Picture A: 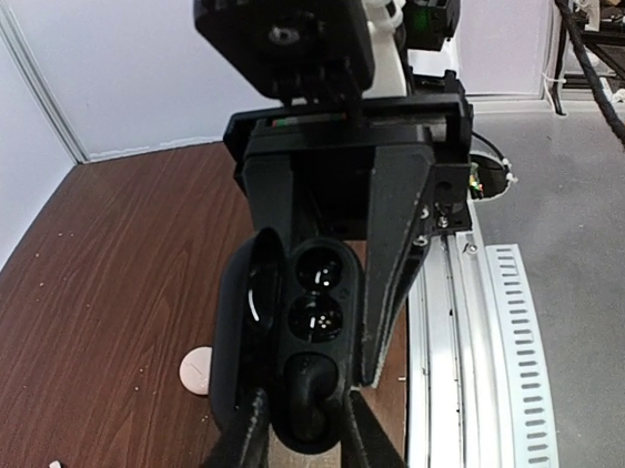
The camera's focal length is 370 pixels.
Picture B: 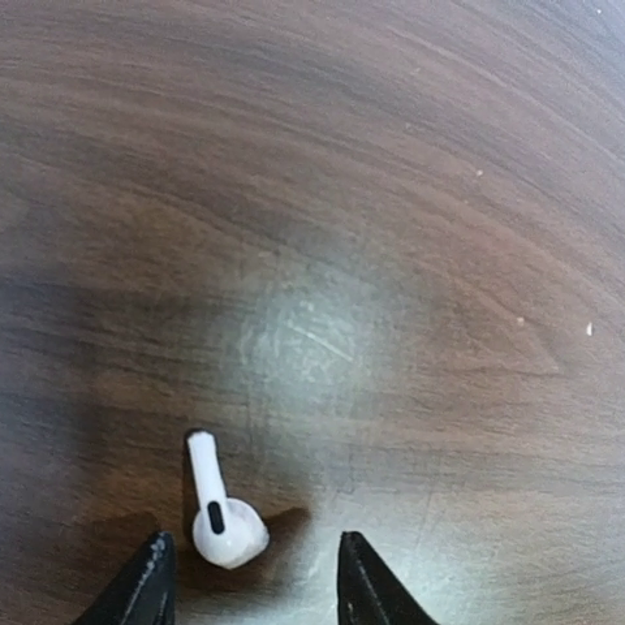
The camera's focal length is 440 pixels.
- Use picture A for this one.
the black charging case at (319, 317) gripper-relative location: right by 0.4 cm / up by 1.5 cm / forward by 2.1 cm
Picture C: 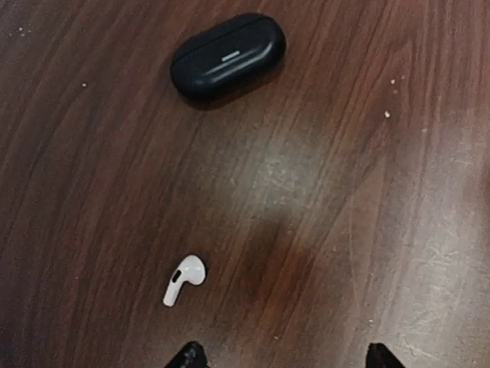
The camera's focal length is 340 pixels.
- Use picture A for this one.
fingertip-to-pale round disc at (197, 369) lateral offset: left by 10.2 cm
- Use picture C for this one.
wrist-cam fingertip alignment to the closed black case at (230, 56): left by 2.9 cm / up by 8.0 cm
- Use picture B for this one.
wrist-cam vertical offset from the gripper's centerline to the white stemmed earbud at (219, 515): up by 0.3 cm
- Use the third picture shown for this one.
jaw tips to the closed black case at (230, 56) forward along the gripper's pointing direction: 11.5 cm
